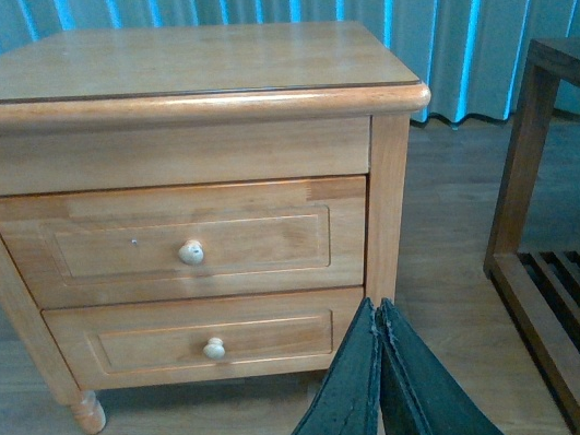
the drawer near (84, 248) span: 36.8 cm
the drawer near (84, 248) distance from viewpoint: 44.9 cm
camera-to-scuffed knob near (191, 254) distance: 44.3 cm
